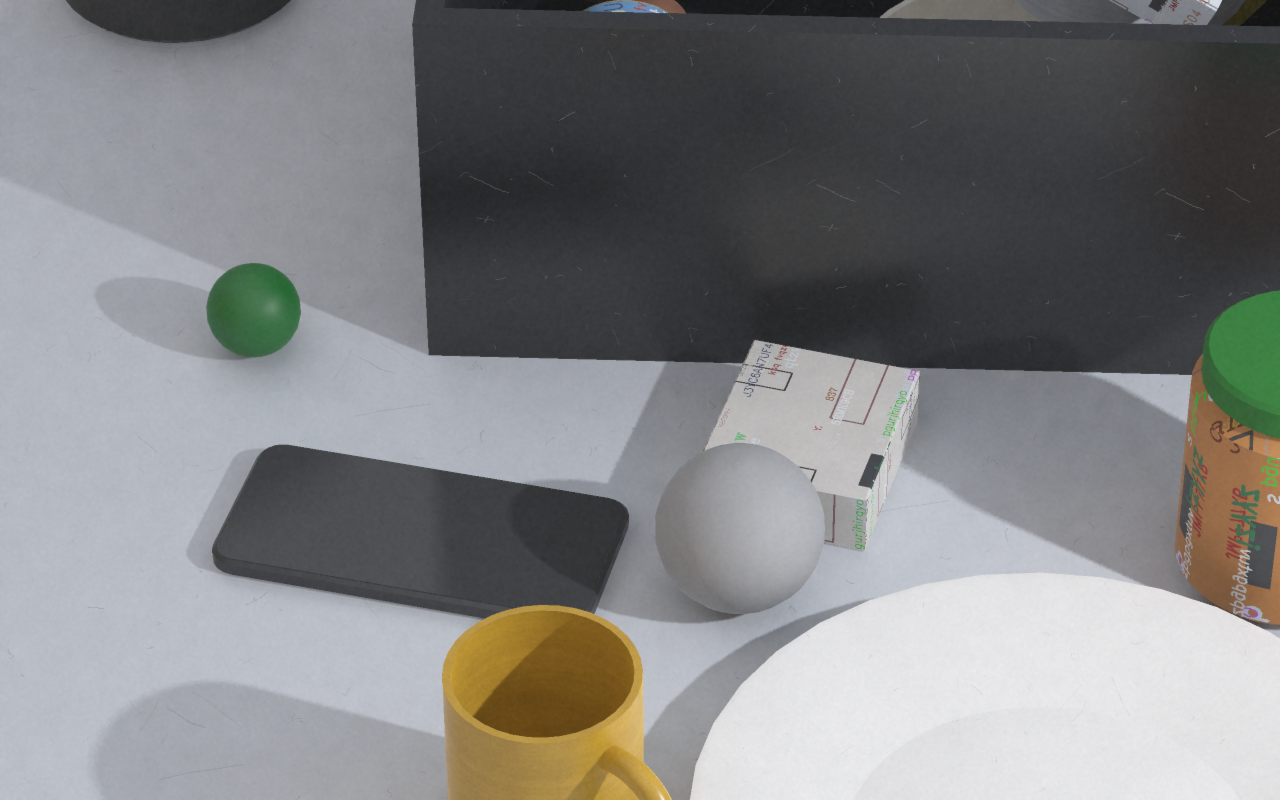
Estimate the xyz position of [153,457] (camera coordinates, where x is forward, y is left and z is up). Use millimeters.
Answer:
(1737, 200, -24)

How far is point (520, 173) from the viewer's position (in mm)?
1723

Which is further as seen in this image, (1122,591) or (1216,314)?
(1216,314)

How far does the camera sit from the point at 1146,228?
1725mm

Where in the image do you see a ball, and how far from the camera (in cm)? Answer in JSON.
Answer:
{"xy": [253, 310], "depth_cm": 175.9}

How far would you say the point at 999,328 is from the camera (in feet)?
5.783

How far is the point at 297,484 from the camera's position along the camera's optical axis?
171.1 cm

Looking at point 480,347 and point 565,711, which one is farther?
point 480,347

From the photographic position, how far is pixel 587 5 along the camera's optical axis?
1.981m

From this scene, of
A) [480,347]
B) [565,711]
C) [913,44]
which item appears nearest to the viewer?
[565,711]

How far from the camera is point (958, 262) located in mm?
1741

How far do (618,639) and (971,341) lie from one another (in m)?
0.301

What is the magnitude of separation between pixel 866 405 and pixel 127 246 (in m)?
0.349

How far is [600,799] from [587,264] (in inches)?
12.23

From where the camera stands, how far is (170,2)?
1946mm

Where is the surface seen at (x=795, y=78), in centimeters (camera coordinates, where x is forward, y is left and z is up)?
(168.6, -6.2, 12.8)

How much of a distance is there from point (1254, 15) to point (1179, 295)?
0.888ft

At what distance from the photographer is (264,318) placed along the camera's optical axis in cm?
176.1
